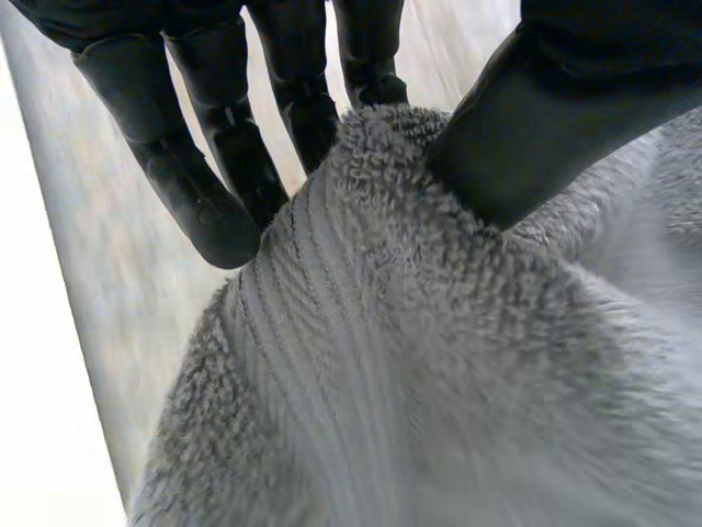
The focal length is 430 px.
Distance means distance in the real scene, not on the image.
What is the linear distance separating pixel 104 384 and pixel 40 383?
9.9cm

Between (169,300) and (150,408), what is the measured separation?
5.56 inches

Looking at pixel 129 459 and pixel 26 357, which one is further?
pixel 129 459

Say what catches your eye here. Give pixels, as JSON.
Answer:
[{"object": "fluffy towel", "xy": [440, 361]}]

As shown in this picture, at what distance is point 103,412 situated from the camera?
0.548 meters

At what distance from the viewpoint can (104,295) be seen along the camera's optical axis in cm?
56.5

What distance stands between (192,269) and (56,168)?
0.769 ft

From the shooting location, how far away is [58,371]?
492 mm

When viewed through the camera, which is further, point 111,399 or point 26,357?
point 111,399

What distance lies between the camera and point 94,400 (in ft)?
1.794

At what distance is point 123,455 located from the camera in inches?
21.45

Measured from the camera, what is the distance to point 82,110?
1.923 ft

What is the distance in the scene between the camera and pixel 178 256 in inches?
22.39

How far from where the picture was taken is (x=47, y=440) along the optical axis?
17.53 inches

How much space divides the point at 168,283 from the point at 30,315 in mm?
151

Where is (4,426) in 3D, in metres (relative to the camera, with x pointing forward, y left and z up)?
(0.401, 0.326, -0.150)

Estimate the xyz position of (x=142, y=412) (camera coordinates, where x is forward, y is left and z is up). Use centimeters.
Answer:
(55.1, 27.1, -18.7)

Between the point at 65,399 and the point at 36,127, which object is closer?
the point at 65,399
